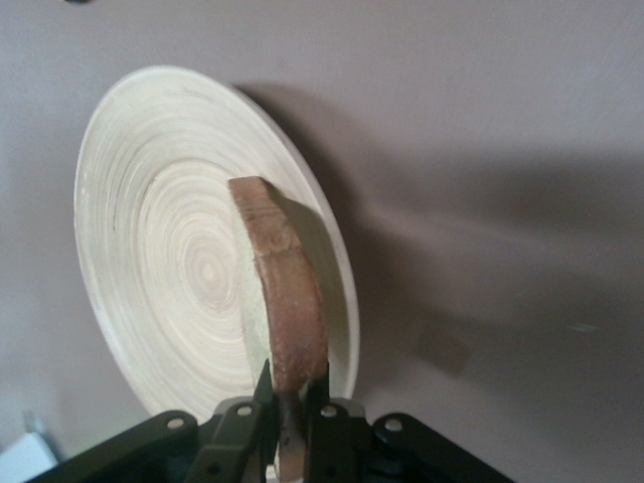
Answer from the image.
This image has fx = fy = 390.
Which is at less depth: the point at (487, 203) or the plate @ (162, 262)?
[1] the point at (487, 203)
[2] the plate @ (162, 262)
[1]
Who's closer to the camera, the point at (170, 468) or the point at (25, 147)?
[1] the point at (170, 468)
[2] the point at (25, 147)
[1]
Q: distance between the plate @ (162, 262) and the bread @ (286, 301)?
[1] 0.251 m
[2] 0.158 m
[1]
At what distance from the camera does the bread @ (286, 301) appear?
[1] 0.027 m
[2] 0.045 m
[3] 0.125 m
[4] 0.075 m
[3]
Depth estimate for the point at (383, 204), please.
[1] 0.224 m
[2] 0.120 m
[1]
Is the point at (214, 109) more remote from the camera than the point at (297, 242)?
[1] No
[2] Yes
[2]
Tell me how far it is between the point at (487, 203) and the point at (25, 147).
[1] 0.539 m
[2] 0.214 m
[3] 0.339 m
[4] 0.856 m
[1]
